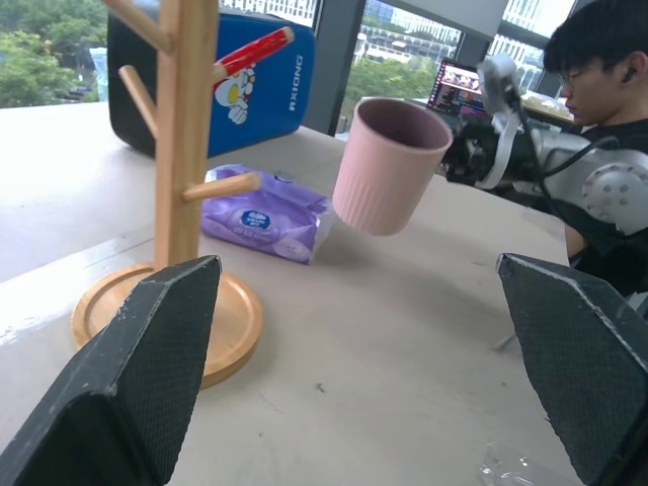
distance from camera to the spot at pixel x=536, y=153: 0.338 m
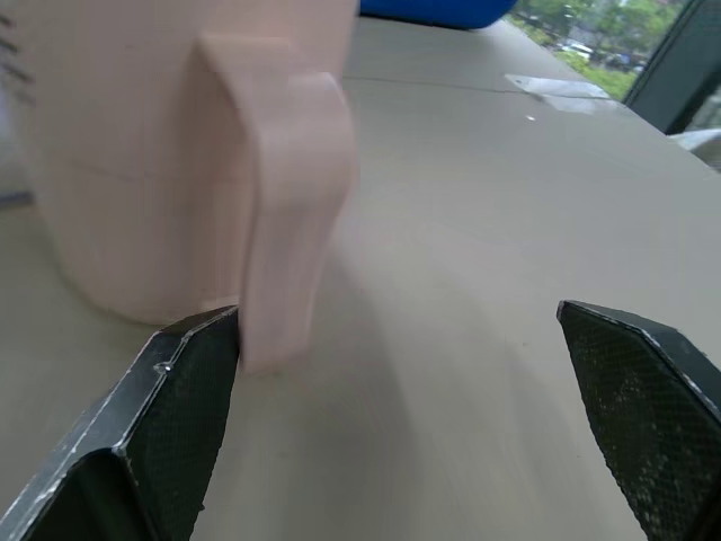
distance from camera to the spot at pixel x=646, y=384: 0.071 m
